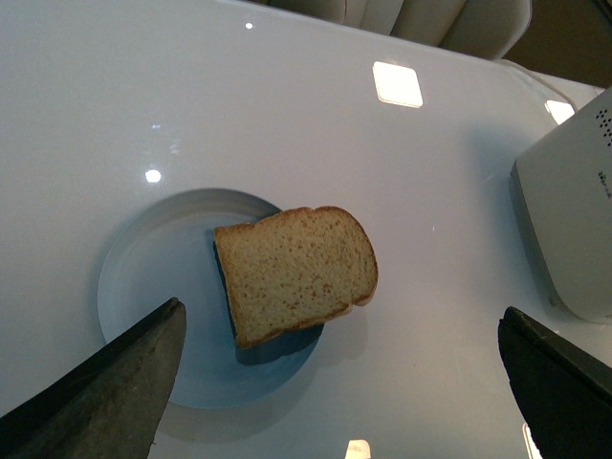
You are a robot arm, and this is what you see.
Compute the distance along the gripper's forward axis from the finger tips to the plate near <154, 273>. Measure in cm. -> 19.9
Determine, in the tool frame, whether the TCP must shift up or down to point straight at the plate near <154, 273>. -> down
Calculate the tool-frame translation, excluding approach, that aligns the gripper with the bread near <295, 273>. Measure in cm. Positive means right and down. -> -1.8, 13.3
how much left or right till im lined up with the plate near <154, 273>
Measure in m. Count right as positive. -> -0.143
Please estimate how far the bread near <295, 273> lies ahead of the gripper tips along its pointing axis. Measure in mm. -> 205
